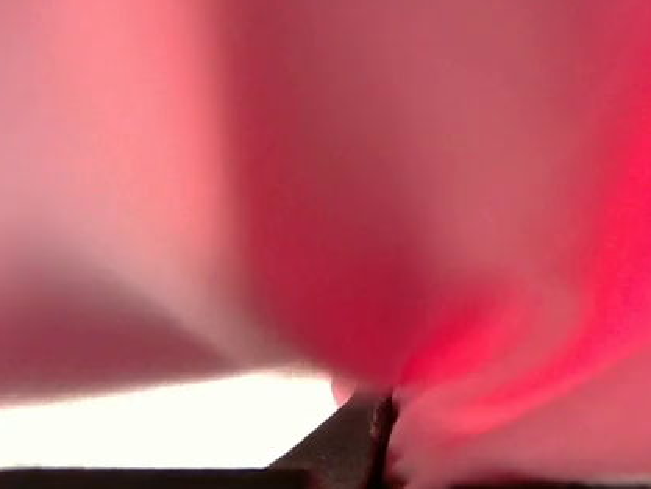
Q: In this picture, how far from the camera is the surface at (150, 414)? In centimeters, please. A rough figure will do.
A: About 14 cm
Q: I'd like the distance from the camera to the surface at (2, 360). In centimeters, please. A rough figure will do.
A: About 12 cm
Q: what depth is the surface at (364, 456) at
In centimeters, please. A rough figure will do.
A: About 8 cm
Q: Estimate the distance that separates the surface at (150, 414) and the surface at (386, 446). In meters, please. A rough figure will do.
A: About 0.07 m
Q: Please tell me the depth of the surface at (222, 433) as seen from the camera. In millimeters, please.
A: About 154 mm
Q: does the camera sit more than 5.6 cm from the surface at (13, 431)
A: Yes
